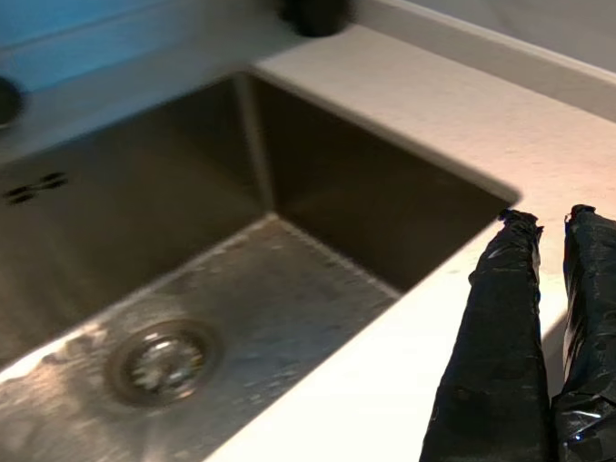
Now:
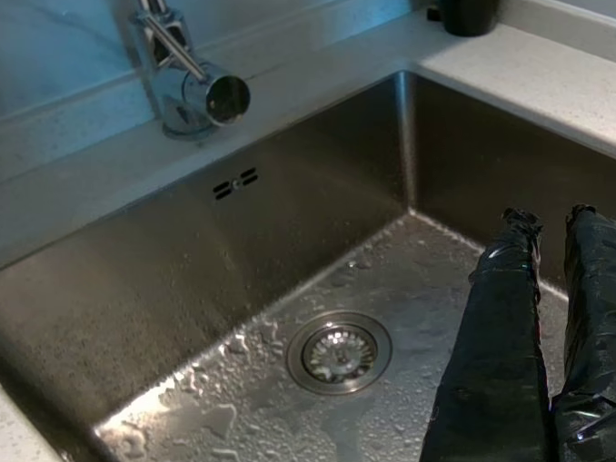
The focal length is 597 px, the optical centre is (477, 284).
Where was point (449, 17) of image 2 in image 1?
[295, 17]
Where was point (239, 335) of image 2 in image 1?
[59, 343]
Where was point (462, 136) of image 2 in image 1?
[302, 139]
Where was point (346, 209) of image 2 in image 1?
[187, 213]
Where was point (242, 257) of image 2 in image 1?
[56, 263]
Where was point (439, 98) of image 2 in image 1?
[276, 100]
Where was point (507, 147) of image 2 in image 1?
[340, 150]
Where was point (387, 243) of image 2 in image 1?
[241, 248]
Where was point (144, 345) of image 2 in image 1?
out of view
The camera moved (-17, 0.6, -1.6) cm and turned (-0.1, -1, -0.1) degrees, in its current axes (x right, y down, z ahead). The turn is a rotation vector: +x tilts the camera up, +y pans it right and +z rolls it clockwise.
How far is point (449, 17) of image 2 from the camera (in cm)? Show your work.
Same point in image 1: (295, 17)
Lens distortion: small
Corrected for the turn = (295, 17) rotated by (0.1, 1, 0.1) degrees = (307, 17)
Disparity in x = 307 - 449 = -142 px
Pixels from centre = 307 - 477 = -170 px
Depth = (focal length · move right - pixels from centre · move ahead) / disparity = (597 · (-17) - (-170) · (-1.6)) / (-142) = (-10149 - 272) / (-142) = -10421 / (-142) = 73.4 cm
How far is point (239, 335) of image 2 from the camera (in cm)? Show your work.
Same point in image 1: (59, 343)
Lens distortion: small
Corrected for the turn = (59, 343) rotated by (0.1, 1, 0.1) degrees = (74, 341)
Disparity in x = 74 - 239 = -165 px
Pixels from centre = 74 - 477 = -403 px
Depth = (focal length · move right - pixels from centre · move ahead) / disparity = (597 · (-17) - (-403) · (-1.6)) / (-165) = (-10149 - 644.8) / (-165) = -10793.8 / (-165) = 65.4 cm
